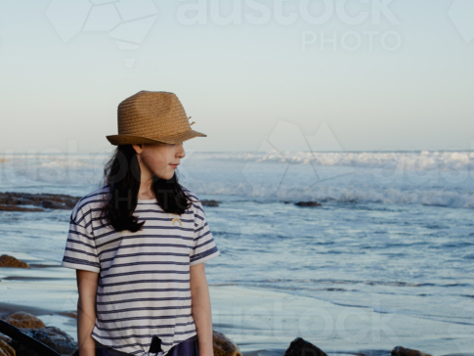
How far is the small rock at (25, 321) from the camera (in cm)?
711.5
